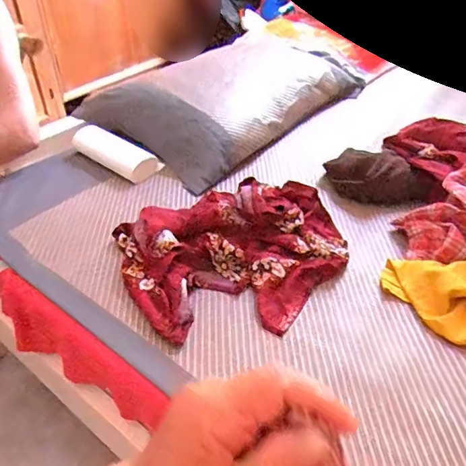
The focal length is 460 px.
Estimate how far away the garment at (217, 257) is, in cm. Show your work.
Edge pixels: (122, 258), (348, 258)
Real size ≈ 35.7 cm
Apparent size = 348 − 122 = 226 px
Depth = focal length × real size ÷ apparent size = 460 × 35.7 ÷ 226 = 72.7 cm
